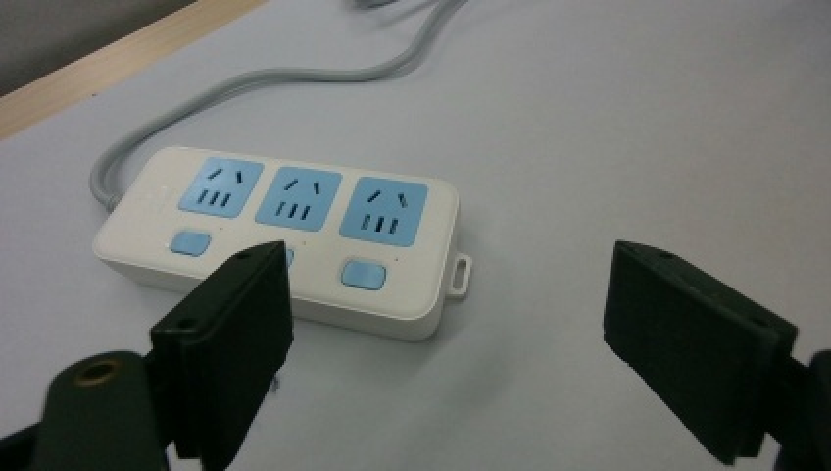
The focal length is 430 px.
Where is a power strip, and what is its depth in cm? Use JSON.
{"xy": [361, 220], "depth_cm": 19.1}
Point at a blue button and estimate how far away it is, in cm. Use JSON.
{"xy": [365, 273], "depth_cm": 17.8}
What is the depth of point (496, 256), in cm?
21.3
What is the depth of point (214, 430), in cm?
6.9
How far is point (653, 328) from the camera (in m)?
0.084
